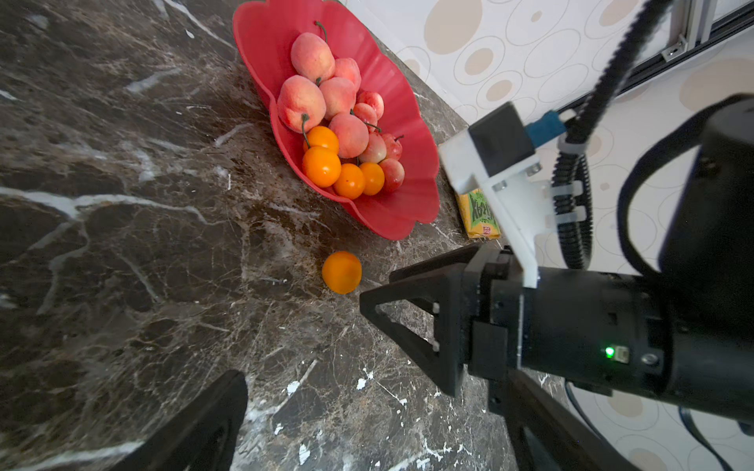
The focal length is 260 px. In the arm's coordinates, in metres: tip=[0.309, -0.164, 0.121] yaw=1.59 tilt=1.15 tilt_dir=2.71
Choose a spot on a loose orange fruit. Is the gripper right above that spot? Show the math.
Loose orange fruit: at (341, 271)
Spot straight below the gripper: (247, 386)
Offset right in the picture ≈ 0.045 m
Offset up in the picture ≈ 0.075 m
Picture right, in the arm's axes = (cos(yaw), sin(yaw)) = (cos(1.59), sin(1.59)) = (-0.019, 1.000)
Picture up, in the arm's axes = (-sin(yaw), cos(yaw)) = (-1.000, -0.019)
Move = offset right × picture right + offset up × picture up = 0.045 × (-0.019, 1.000) + 0.075 × (-1.000, -0.019) = (-0.076, 0.044) m
New position = tip + move = (0.309, -0.164) + (-0.076, 0.044) = (0.233, -0.120) m
Distance to move = √((-0.076)² + 0.044²) = 0.088 m
Lined up (within 0.02 m)? 0.088 ≥ 0.02, so no
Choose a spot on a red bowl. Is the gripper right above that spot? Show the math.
Red bowl: at (412, 203)
Spot straight below the gripper: (247, 386)
Offset right in the picture ≈ 0.133 m
Offset up in the picture ≈ 0.173 m
Picture right, in the arm's axes = (cos(yaw), sin(yaw)) = (cos(1.59), sin(1.59)) = (-0.019, 1.000)
Picture up, in the arm's axes = (-sin(yaw), cos(yaw)) = (-1.000, -0.019)
Move = offset right × picture right + offset up × picture up = 0.133 × (-0.019, 1.000) + 0.173 × (-1.000, -0.019) = (-0.176, 0.130) m
New position = tip + move = (0.309, -0.164) + (-0.176, 0.130) = (0.133, -0.034) m
Distance to move = √((-0.176)² + 0.130²) = 0.219 m
Lined up (within 0.02 m)? 0.219 ≥ 0.02, so no
